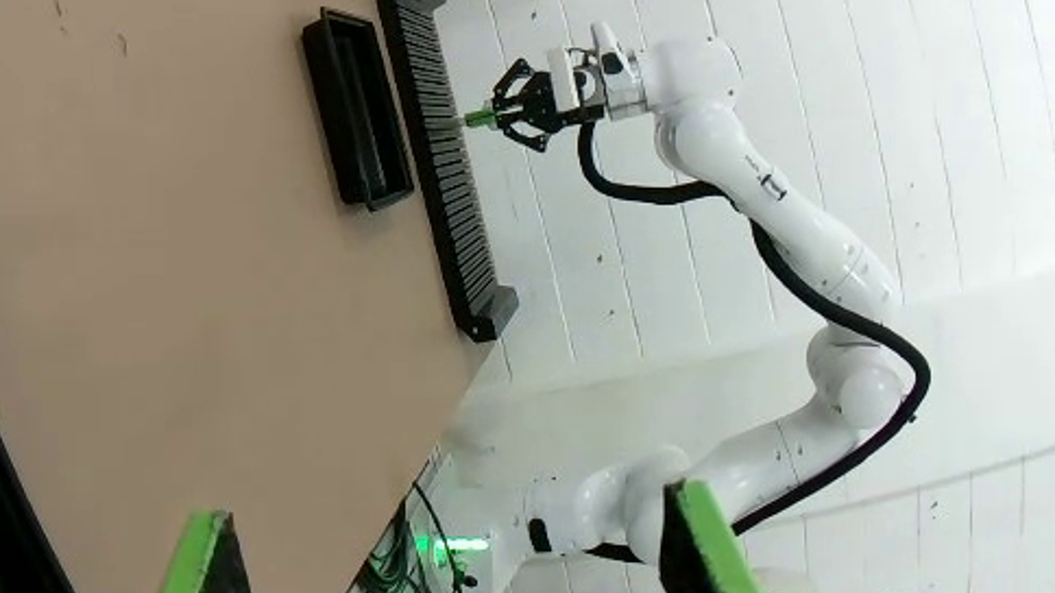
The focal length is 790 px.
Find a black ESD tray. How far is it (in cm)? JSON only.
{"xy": [354, 120], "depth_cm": 68.5}
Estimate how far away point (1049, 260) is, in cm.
187.7
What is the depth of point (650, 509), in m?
1.016
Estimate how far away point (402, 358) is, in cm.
75.9
